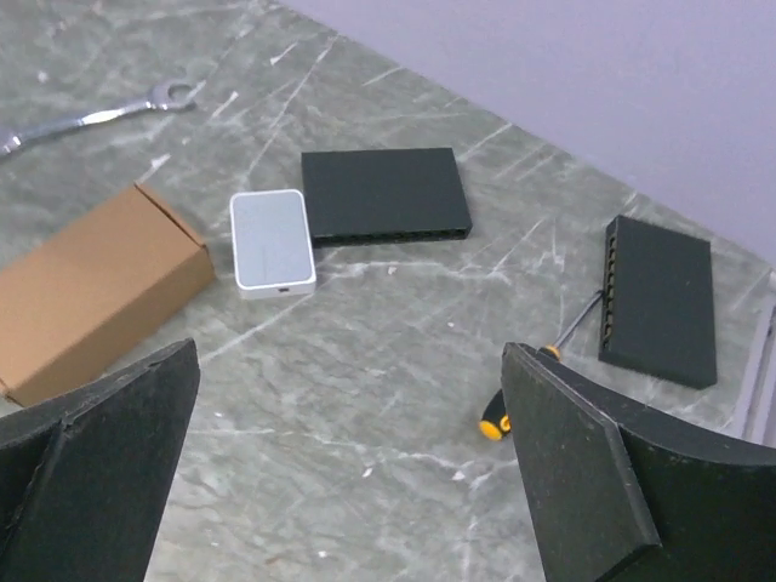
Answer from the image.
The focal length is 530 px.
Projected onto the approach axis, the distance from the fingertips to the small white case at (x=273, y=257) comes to two hundred forty-five millimetres.
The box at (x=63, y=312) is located three hundred thirty-nine millimetres from the end effector's fingertips.
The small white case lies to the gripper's left.
